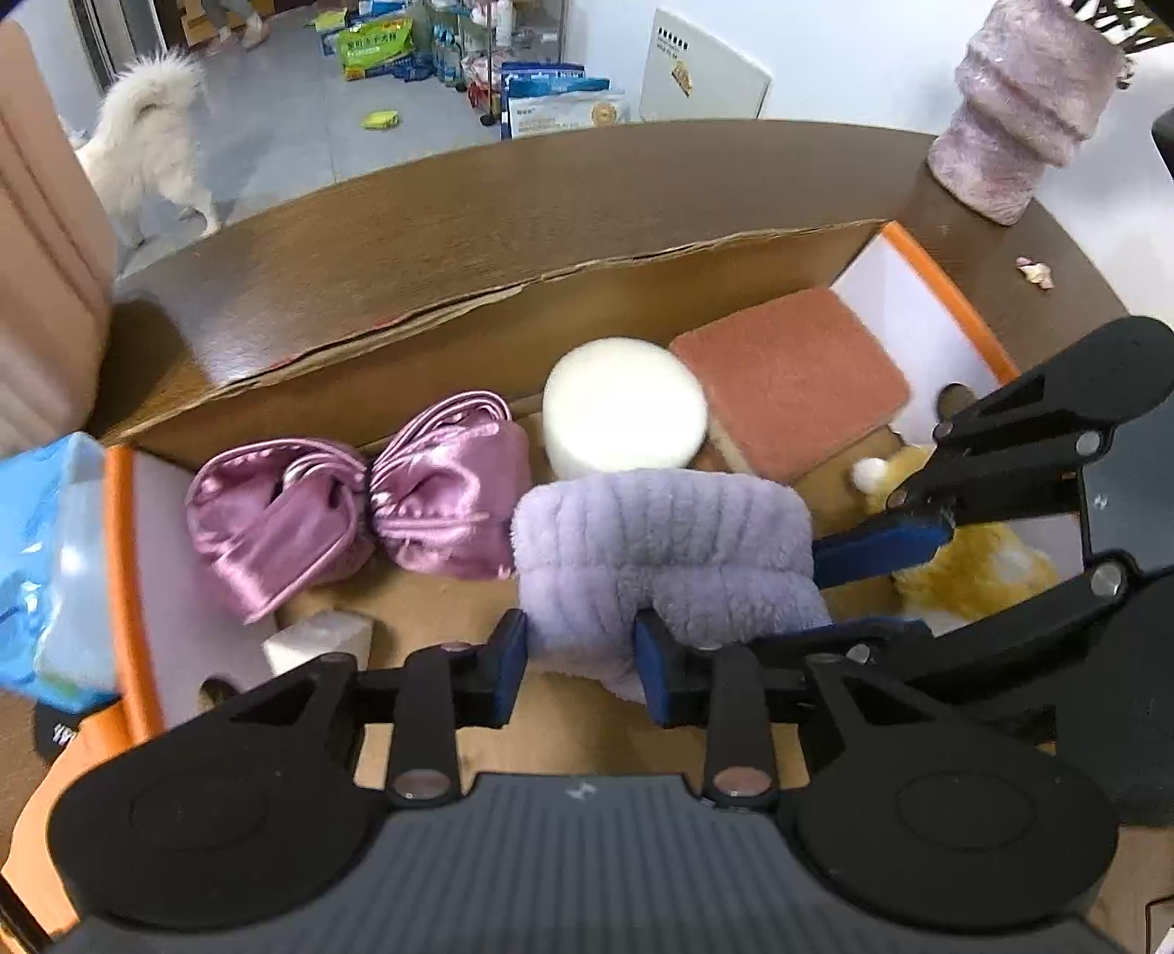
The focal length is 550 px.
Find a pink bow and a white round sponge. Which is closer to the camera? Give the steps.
Pink bow: at (283, 514), depth ≈ 14.0 cm
White round sponge: at (621, 405), depth ≈ 18.8 cm
Depths: 14.0 < 18.8
Closer to the camera: pink bow
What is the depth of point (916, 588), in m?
0.17
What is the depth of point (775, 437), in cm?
19.0
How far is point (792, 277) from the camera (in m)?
0.22
